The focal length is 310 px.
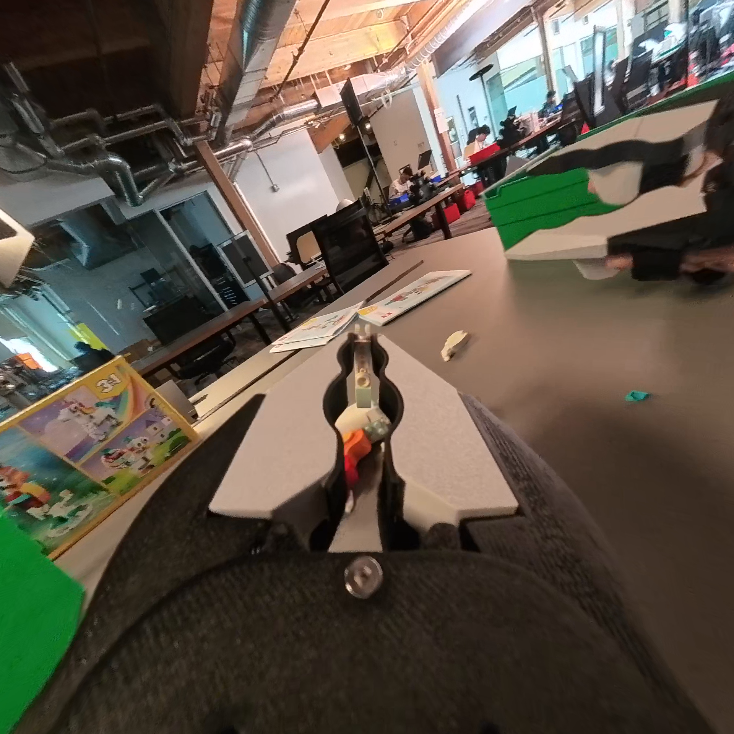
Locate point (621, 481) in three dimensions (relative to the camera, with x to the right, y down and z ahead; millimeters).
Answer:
(124, 55, 150)

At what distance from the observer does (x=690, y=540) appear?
4.78 inches

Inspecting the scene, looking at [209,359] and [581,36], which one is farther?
[581,36]

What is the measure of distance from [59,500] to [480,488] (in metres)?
0.453

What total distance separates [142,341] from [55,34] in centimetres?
349.9

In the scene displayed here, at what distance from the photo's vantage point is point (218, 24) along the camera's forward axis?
125.91 inches

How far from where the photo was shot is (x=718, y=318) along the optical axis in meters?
0.205

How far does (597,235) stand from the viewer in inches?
7.36

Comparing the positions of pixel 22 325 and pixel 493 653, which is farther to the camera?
pixel 22 325

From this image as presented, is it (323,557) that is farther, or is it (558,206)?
(558,206)

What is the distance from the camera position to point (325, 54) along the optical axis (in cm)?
491.0

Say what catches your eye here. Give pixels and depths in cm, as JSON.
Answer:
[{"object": "yellow toy box", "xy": [79, 440], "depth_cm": 33.6}, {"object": "grey table", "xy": [556, 381], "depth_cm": 22.3}]

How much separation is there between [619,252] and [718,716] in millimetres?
204

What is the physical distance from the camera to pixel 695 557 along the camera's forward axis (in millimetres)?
117

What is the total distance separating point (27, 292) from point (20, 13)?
11.889 ft

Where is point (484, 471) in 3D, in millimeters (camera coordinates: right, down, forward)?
(27, 24, 72)

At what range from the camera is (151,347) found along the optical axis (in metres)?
4.778

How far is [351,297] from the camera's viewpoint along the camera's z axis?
2.360 feet
